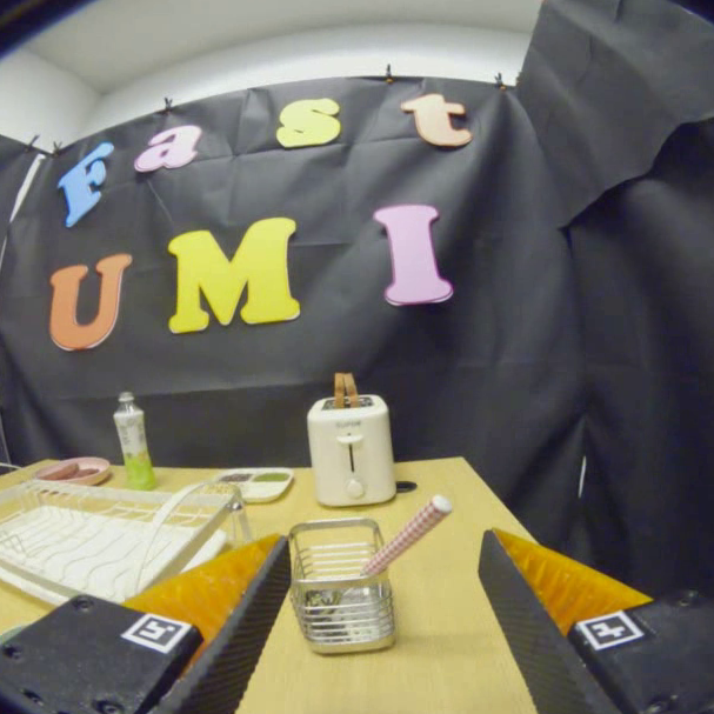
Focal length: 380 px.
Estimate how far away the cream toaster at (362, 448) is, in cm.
56.3
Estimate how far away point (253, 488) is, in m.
0.62
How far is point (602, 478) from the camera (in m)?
0.79
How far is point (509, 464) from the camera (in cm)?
92.0
